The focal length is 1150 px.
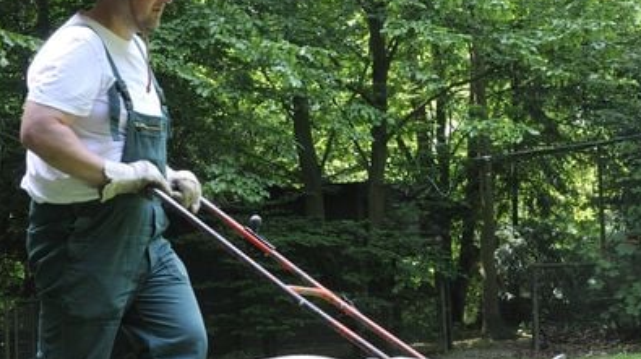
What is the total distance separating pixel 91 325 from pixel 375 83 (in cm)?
1623

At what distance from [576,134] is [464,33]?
467 centimetres

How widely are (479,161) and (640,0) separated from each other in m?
6.07

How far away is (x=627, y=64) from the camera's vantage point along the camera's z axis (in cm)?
1972

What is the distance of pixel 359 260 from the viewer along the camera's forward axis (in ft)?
62.4

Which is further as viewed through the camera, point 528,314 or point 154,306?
point 528,314

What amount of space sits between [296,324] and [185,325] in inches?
574

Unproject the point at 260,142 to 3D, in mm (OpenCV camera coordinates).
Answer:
(-937, -585, 17996)

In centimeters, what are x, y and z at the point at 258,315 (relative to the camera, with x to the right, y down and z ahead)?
(-96, 214, 1815)

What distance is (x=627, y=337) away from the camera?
1943 cm

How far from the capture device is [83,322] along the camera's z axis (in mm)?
3693

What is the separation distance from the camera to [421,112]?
21333 mm

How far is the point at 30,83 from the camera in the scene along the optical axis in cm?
374

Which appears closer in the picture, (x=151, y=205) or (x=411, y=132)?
(x=151, y=205)

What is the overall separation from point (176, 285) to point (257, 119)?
13.6 meters

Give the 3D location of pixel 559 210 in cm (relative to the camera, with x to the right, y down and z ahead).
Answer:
(488, 63, 2339)

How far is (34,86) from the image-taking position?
367 cm

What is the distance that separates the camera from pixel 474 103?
21593 mm

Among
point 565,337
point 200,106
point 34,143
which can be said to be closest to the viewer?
point 34,143

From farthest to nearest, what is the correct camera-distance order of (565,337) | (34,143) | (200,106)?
(565,337) > (200,106) > (34,143)

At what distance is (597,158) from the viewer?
21.4 m

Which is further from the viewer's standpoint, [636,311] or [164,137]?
[636,311]

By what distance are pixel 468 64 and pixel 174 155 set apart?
6.92 metres
